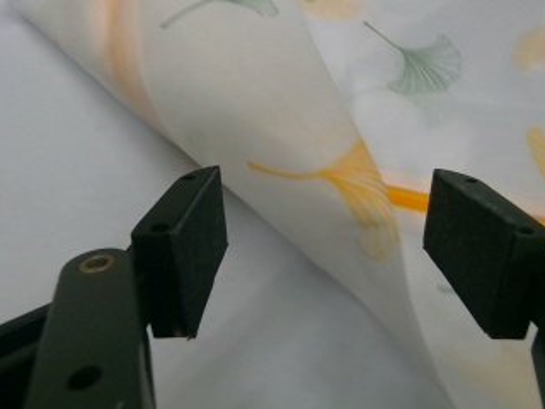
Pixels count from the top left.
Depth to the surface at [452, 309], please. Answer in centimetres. 14.5 cm.
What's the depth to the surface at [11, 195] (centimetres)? That's 17.9 cm.
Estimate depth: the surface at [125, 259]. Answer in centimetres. The surface at [125, 259] sits about 7.7 cm away.
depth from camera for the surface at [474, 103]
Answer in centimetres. 18.7 cm, roughly.
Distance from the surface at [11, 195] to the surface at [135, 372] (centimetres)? Estimated: 16.4 cm.
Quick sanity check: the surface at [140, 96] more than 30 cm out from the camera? No.
